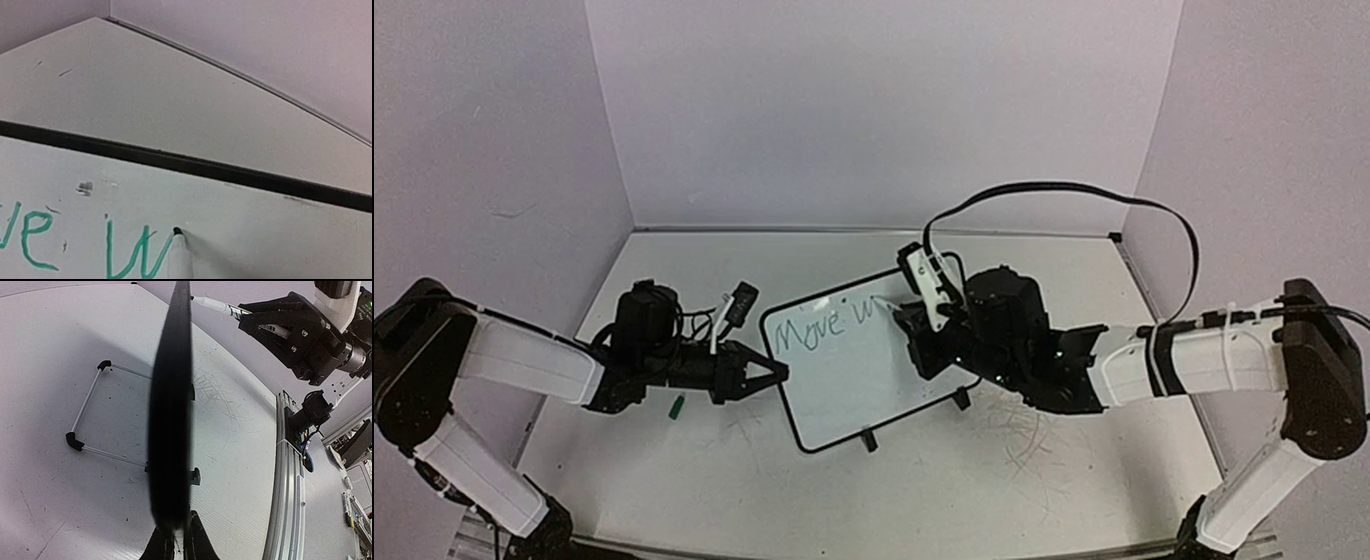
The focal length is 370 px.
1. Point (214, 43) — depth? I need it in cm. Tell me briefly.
In camera coordinates, point (214, 43) has a depth of 66.2 cm.
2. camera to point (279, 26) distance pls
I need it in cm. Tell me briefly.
Seen from the camera, point (279, 26) lies at a depth of 55.8 cm.
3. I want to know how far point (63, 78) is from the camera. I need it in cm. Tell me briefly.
The range from the camera to point (63, 78) is 55.2 cm.
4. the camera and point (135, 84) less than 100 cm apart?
yes
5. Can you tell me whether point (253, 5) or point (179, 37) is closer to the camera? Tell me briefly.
Looking at point (253, 5) and point (179, 37), the camera sits closer to point (253, 5).
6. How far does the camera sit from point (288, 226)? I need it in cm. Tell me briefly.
The depth of point (288, 226) is 12.5 cm.
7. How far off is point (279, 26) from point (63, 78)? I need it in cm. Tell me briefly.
Measured in 3D, the distance from point (63, 78) to point (279, 26) is 34.6 cm.
